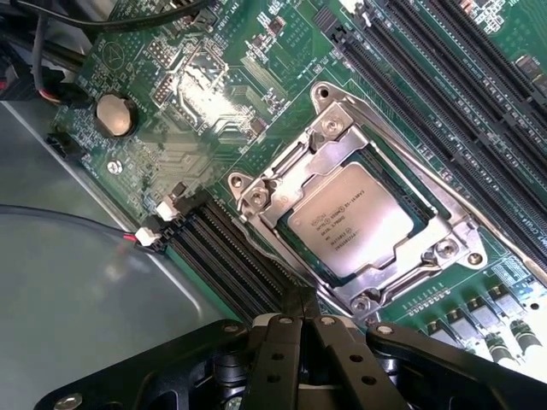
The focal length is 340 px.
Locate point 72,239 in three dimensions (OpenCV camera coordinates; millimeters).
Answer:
(-95, 15, 157)

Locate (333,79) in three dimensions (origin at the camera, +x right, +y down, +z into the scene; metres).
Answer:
(0.025, -0.053, 0.138)

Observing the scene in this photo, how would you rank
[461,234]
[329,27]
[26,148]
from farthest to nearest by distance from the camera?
[26,148] → [461,234] → [329,27]

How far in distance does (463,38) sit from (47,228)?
0.188m

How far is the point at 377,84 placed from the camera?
0.132 m

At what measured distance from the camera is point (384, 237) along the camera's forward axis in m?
0.144

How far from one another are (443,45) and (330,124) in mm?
49

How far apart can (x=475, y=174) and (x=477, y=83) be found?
0.034 metres

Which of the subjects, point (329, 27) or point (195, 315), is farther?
point (195, 315)

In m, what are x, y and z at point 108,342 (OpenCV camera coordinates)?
(-0.069, 0.056, 0.139)

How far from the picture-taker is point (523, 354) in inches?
5.84

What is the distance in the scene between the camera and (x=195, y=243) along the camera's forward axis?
17.8 centimetres

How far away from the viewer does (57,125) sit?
18.5 centimetres

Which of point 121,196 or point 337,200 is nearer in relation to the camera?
point 337,200

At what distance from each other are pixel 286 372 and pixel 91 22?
0.140 metres

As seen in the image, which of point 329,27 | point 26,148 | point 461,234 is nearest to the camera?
point 329,27

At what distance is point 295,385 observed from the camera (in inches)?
2.98

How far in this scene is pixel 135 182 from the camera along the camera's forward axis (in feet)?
0.596

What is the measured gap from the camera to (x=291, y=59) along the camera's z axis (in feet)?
0.460

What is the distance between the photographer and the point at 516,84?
0.119 meters

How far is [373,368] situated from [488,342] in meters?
0.104

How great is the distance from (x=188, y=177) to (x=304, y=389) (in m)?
0.119
